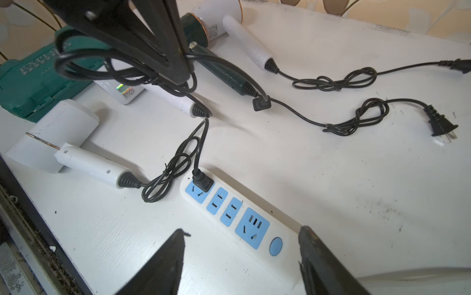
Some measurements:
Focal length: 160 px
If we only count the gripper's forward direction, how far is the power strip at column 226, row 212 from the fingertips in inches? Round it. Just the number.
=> 4
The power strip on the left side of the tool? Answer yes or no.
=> Yes
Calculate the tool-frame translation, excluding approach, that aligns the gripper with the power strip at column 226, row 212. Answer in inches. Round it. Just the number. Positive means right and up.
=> -1, -3
